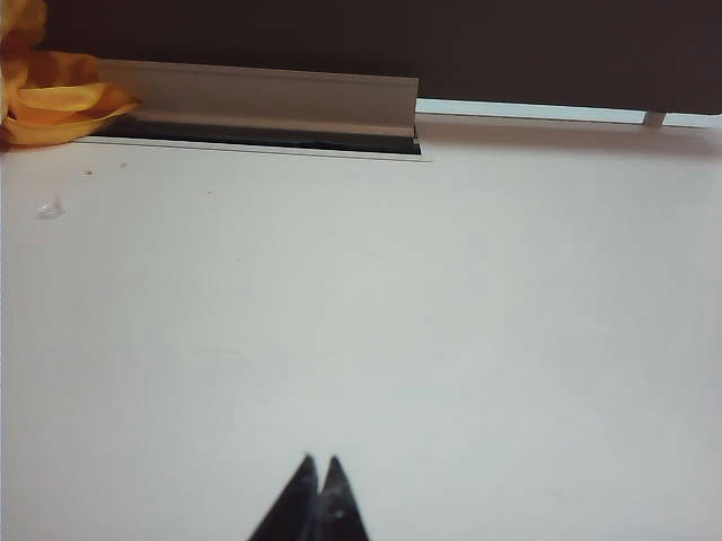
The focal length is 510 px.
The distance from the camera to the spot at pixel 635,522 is 0.224 m.
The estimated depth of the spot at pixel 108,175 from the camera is 0.489 m.
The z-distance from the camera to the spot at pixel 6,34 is 0.514 m.
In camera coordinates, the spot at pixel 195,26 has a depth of 0.583 m.
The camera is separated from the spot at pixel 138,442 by 0.248 m.
